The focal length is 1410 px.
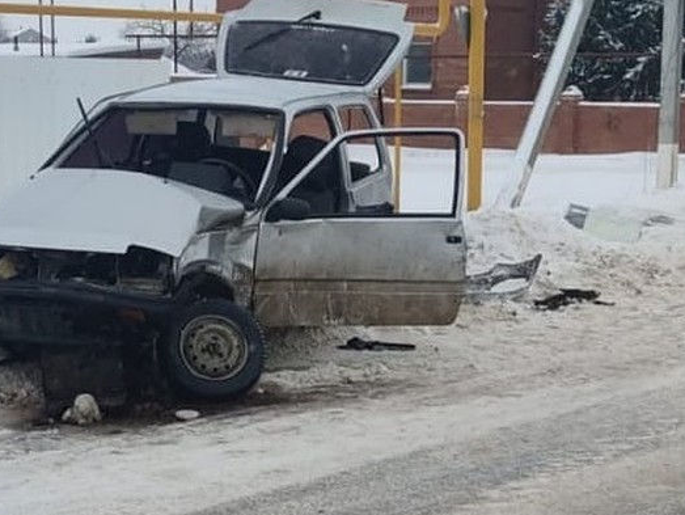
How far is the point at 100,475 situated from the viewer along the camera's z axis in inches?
253

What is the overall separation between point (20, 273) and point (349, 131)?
247cm

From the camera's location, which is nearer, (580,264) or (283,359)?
(283,359)

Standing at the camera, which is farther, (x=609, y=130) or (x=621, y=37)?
(x=621, y=37)

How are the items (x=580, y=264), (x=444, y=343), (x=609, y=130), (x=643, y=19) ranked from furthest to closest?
1. (x=643, y=19)
2. (x=609, y=130)
3. (x=580, y=264)
4. (x=444, y=343)

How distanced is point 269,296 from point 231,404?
2.24 feet

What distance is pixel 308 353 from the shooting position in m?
9.15

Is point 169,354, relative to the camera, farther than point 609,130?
No

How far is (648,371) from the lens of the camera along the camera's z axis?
8.70m

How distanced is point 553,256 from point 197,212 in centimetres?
499

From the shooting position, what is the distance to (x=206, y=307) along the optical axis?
770 centimetres

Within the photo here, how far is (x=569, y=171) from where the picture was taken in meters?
23.6

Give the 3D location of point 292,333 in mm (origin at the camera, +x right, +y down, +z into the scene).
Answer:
(-334, 511, 9491)

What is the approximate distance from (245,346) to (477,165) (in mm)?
6899

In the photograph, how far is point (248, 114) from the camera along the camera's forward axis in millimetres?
8885

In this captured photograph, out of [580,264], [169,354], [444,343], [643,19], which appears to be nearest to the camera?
[169,354]

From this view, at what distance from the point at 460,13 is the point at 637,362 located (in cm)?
650

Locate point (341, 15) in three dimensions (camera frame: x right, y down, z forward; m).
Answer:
(-0.01, -1.78, 10.49)

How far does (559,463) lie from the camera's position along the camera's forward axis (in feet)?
21.6

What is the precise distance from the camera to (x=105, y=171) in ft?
27.8

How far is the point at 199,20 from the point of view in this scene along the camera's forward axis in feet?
39.4

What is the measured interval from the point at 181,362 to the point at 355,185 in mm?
2240

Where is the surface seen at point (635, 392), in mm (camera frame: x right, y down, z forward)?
(1691, 778, 8113)
